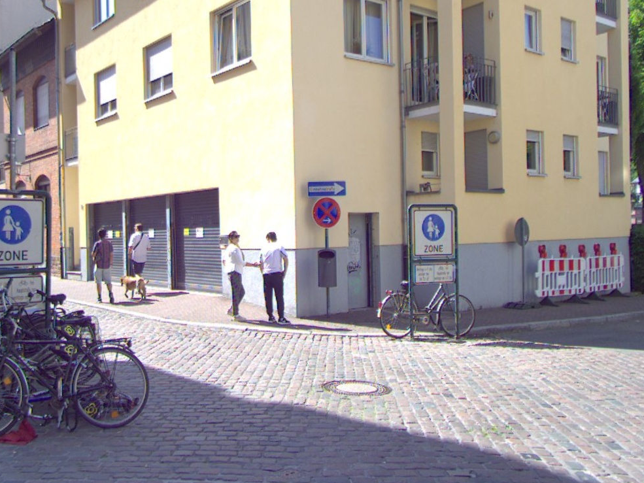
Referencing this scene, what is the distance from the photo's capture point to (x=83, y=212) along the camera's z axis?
65.2 feet

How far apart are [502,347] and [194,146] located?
8.53m

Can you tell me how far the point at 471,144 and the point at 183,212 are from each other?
7.13 meters

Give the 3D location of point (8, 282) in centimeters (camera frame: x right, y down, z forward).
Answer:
(-354, 45, 683)

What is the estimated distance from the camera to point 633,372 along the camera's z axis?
26.2ft

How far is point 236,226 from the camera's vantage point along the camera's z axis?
13.9 m

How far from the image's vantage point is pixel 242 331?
416 inches

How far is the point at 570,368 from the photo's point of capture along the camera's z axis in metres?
7.98

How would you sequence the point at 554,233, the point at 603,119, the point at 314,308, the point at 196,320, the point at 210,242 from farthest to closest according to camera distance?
the point at 603,119 → the point at 554,233 → the point at 210,242 → the point at 314,308 → the point at 196,320

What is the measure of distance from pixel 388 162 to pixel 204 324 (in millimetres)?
5706

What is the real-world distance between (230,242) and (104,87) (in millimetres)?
9226

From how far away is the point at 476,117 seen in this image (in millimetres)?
15544

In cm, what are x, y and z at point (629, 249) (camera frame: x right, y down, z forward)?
(827, 20, 1951)

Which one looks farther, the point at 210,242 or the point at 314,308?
the point at 210,242

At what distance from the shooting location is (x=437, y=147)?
1420 centimetres

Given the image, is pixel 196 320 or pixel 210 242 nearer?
pixel 196 320

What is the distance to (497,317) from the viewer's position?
40.2ft

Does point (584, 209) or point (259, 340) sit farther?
point (584, 209)

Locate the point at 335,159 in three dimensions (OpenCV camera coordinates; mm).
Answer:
(227, -1622, 13377)

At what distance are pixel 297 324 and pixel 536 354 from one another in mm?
3933

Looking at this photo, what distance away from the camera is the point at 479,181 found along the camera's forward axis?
1565 centimetres

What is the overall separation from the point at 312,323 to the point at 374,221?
3.56 metres

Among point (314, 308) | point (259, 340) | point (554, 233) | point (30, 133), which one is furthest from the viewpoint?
point (30, 133)
